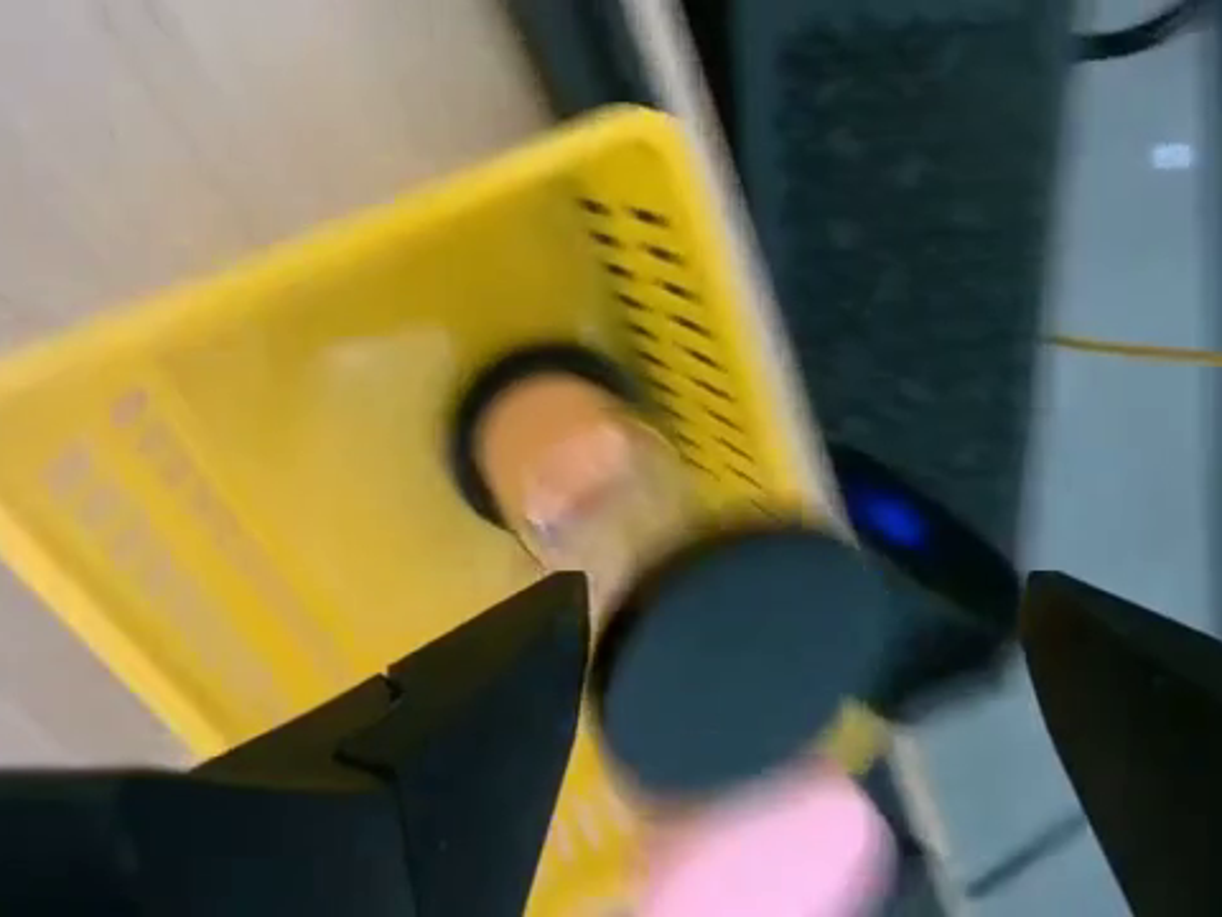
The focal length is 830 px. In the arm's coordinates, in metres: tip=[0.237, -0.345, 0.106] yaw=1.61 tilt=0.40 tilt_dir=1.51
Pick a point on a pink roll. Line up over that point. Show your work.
Pink roll: at (777, 852)
Spot straight below the gripper: (772, 570)
Gap right in the picture ~ 0.003 m
Gap up in the picture ~ -0.056 m
Picture right, in the arm's axes = (cos(yaw), sin(yaw)) = (cos(1.61), sin(1.61)) = (-0.039, 0.999)
Picture up, in the arm's axes = (-sin(yaw), cos(yaw)) = (-0.999, -0.039)
Move = gap right * picture right + gap up * picture up = 0.003 * (-0.039, 0.999) + (-0.056) * (-0.999, -0.039) = (0.056, 0.005) m
Goal = tip + move = (0.237, -0.345) + (0.056, 0.005) = (0.293, -0.340) m
Length of the move = sqrt(0.056**2 + 0.005**2) = 0.056 m
Lined up before the move (within 0.02 m)? 0.056 >= 0.02, so no
